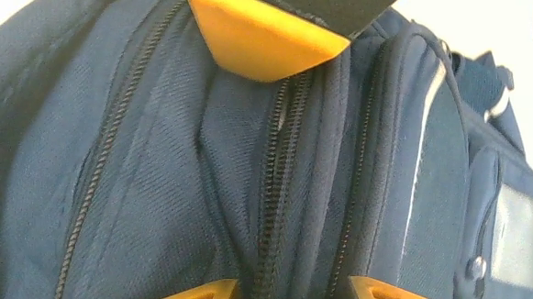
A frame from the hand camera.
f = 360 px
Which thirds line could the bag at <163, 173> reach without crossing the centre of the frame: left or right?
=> Left.
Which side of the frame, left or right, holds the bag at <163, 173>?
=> Left.
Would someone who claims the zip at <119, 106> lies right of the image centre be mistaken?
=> Yes.
